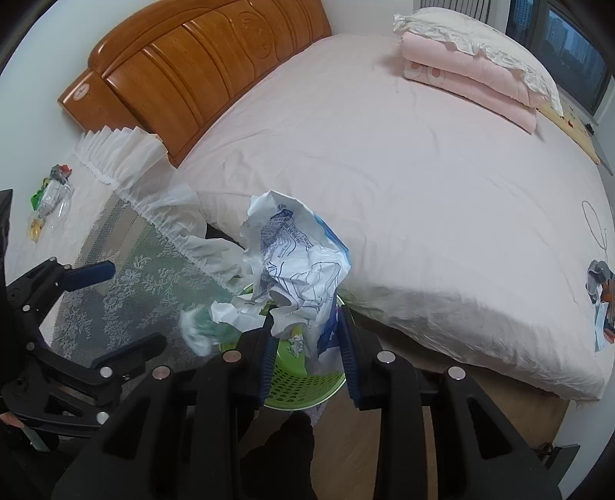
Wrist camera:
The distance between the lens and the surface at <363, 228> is 50 centimetres.
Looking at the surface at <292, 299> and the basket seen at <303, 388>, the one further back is the basket seen at <303, 388>.
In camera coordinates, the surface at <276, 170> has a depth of 60 centimetres.
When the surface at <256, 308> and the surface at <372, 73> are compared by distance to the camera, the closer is the surface at <256, 308>.
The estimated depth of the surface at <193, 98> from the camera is 62 centimetres.
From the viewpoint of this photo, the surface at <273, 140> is 65 centimetres away.
